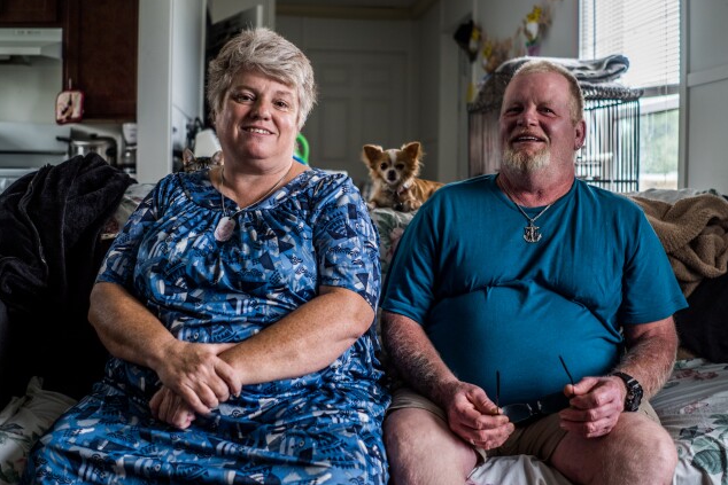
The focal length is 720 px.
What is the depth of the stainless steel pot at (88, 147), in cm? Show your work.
Opposite edges: (58, 139), (118, 149)
True span ~ 38.4 cm
Span in the image = sqrt((118 - 58)**2 + (149 - 139)**2) = 61 px
Depth = focal length * true span / span in the image = 720 * 38.4 / 61 = 453.2 cm
